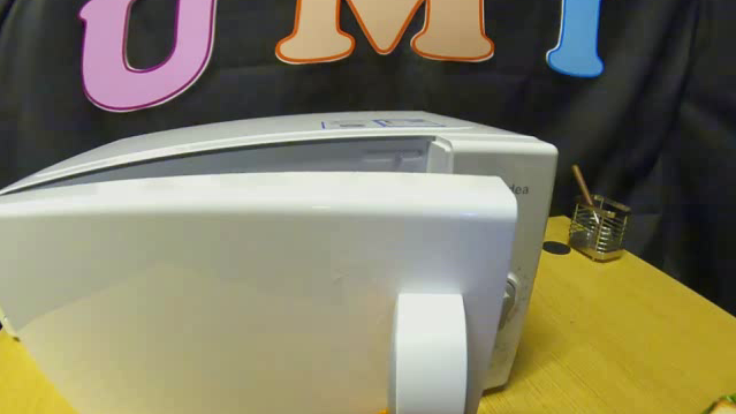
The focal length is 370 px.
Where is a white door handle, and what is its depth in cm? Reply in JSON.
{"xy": [431, 377], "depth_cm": 10.3}
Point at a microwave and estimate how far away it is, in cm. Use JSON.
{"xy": [238, 318], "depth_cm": 12.8}
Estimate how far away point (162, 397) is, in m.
0.153
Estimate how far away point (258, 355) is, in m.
0.137
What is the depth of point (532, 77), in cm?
55.2
